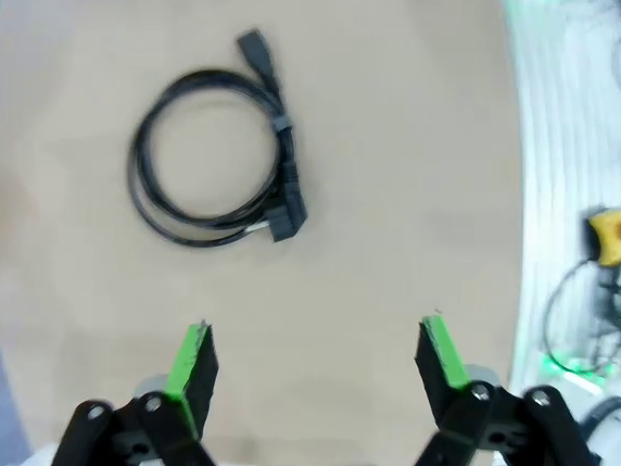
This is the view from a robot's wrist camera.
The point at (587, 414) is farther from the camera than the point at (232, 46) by eleven centimetres.
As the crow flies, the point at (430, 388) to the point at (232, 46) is thirty-four centimetres.
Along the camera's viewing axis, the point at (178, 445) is eight centimetres out.
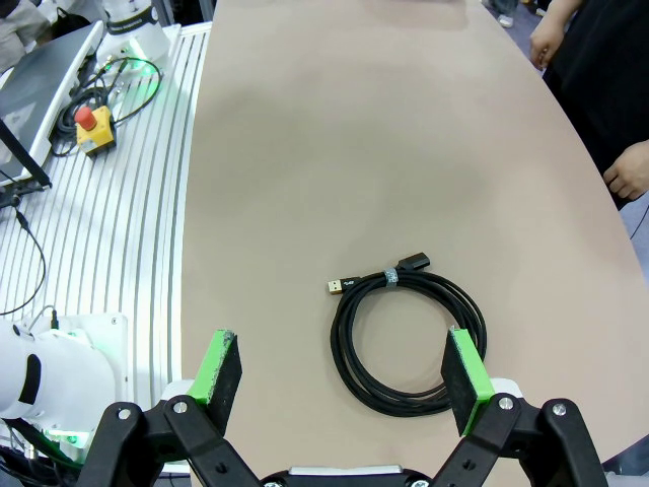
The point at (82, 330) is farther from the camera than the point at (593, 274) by eleven centimetres.
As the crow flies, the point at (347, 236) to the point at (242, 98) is twenty-seven centimetres.
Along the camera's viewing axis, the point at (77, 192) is sixty-two centimetres out.
